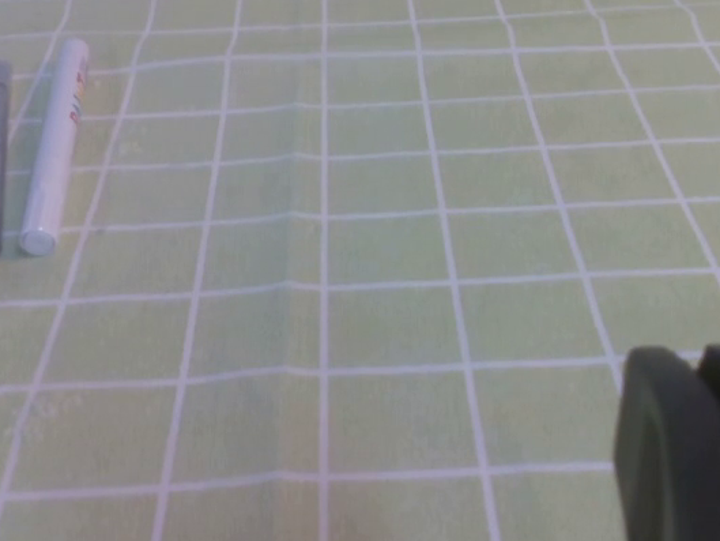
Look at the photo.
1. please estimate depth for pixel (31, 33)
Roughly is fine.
The depth is 444 millimetres.
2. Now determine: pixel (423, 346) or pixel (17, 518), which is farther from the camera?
Probably pixel (423, 346).
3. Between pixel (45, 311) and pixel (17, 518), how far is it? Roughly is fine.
My estimate is 82 millimetres.
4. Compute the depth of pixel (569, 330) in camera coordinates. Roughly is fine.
That's 283 millimetres.
